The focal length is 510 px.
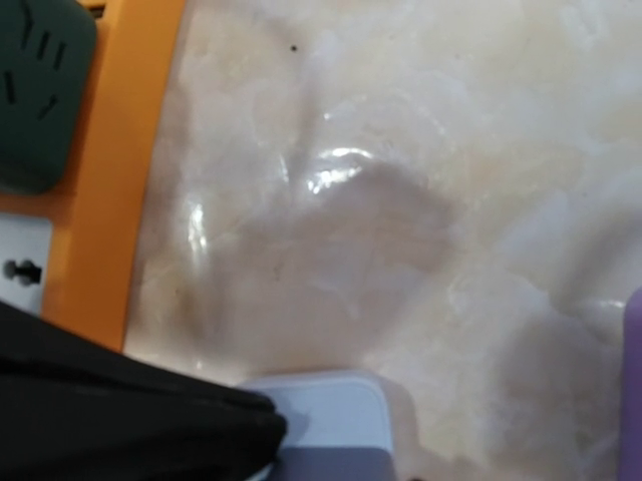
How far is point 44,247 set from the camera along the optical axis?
0.137 m

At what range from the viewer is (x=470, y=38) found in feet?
0.467

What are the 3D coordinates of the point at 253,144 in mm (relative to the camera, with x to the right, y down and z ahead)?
(-20, -30, 157)

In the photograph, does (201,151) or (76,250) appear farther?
(201,151)

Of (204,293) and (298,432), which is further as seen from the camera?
(204,293)

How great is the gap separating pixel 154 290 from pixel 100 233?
0.027 metres

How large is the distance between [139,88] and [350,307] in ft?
0.312

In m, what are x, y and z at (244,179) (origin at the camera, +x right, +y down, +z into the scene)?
(-0.022, -0.019, 0.157)

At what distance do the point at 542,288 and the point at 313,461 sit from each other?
0.075m

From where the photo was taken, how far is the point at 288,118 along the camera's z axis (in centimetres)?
15.5

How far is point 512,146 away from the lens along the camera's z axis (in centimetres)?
13.6

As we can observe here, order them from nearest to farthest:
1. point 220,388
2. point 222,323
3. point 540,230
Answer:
1. point 220,388
2. point 540,230
3. point 222,323

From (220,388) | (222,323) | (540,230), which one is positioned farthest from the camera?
(222,323)

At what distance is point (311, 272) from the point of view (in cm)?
14.9

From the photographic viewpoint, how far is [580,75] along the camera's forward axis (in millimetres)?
133

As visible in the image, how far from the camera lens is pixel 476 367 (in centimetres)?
13.4

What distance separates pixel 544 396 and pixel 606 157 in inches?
2.66

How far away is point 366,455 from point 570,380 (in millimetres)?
61

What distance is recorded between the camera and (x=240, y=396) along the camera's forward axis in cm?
10.3

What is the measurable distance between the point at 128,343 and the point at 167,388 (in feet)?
0.268

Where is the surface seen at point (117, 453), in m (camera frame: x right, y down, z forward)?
(-0.029, 0.031, 0.069)

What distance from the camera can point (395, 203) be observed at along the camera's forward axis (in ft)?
0.472
